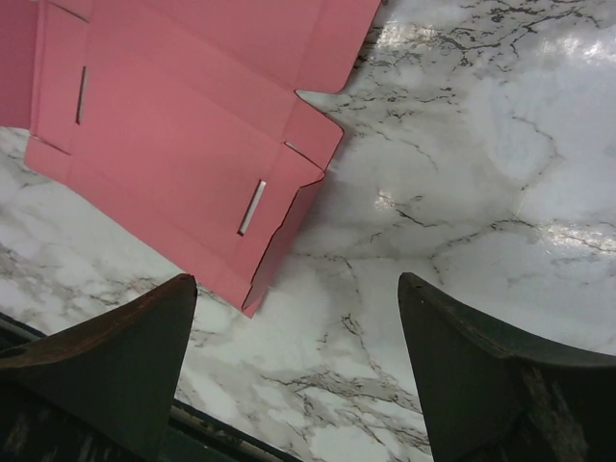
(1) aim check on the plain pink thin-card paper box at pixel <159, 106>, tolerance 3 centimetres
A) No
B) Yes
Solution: A) No
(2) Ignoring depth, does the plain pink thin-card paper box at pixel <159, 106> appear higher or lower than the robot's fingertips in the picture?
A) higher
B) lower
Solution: A) higher
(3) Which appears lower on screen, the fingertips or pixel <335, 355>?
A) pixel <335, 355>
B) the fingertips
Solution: A) pixel <335, 355>
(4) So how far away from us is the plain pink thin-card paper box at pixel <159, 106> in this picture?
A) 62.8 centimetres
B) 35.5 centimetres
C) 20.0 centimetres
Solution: C) 20.0 centimetres
